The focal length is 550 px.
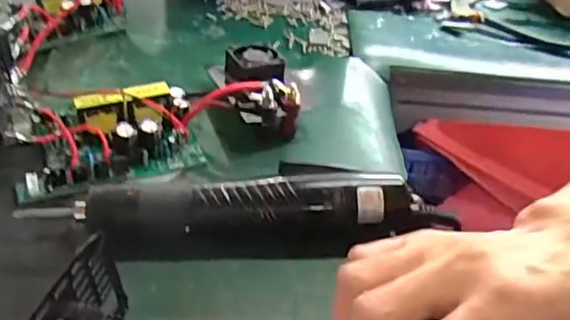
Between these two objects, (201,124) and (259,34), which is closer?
(201,124)

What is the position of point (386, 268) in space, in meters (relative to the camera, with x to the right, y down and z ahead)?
(0.043, 0.047, 0.248)

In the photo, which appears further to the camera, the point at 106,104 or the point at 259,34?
the point at 259,34

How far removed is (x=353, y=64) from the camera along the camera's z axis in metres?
0.52

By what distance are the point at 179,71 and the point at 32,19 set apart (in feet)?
0.54

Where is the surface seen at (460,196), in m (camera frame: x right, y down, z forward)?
(0.348, 0.071, 1.141)

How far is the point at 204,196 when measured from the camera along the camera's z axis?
0.33 metres

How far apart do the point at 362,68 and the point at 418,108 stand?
0.08 meters

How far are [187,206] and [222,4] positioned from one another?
1.016 feet

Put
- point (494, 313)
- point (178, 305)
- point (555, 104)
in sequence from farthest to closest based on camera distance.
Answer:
point (555, 104), point (178, 305), point (494, 313)

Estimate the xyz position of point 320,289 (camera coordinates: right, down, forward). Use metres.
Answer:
(0.020, 0.076, 0.332)

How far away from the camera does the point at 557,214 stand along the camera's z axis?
0.979 ft

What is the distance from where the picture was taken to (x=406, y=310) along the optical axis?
0.23 metres

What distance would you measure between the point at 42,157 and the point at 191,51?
0.18 m

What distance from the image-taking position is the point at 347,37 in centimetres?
55.2

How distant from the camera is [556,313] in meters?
0.24

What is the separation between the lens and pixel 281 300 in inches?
12.79

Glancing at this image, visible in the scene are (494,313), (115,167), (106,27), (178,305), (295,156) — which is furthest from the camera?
(106,27)

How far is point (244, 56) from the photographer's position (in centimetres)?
43.6

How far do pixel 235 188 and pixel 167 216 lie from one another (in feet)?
0.14

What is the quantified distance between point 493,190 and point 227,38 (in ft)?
2.61

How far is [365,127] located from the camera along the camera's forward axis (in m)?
0.44
